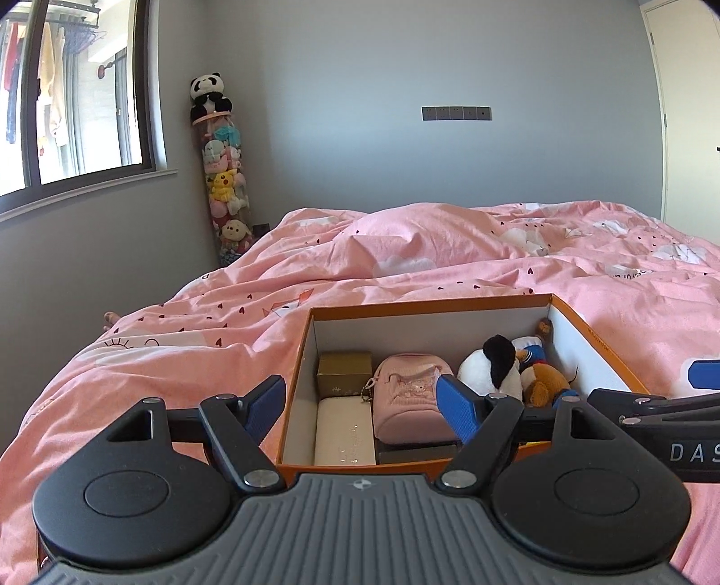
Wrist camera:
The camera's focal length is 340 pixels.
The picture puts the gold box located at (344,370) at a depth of thirty-five centimetres.
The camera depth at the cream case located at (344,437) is thirty centimetres.
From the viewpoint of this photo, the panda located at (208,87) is one hundred sixty-five centimetres away.
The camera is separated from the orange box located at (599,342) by twenty-seven centimetres.
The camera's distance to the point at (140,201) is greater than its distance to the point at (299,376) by one hundred ten centimetres.
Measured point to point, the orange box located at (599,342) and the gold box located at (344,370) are twenty-seven centimetres apart.
